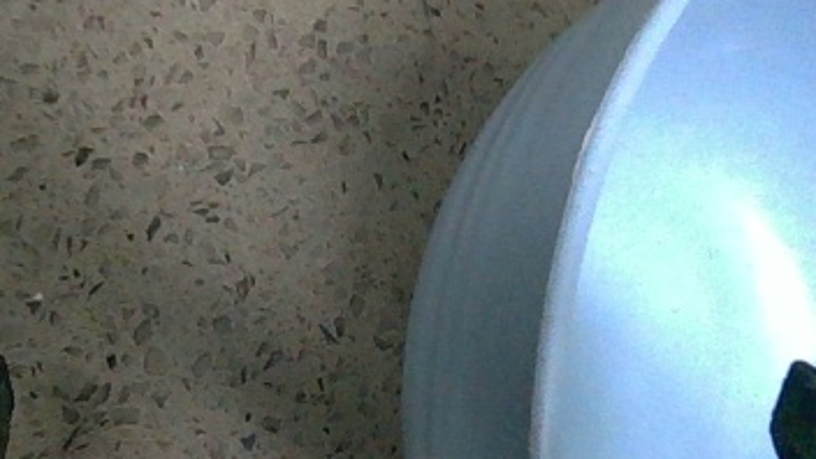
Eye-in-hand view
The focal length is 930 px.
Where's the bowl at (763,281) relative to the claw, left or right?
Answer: Hmm, right.
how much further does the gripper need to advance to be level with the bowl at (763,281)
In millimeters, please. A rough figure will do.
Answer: Approximately 69 millimeters.
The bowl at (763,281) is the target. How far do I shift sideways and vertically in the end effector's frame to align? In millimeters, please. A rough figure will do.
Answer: Shift 80 millimeters to the right and 32 millimeters down.
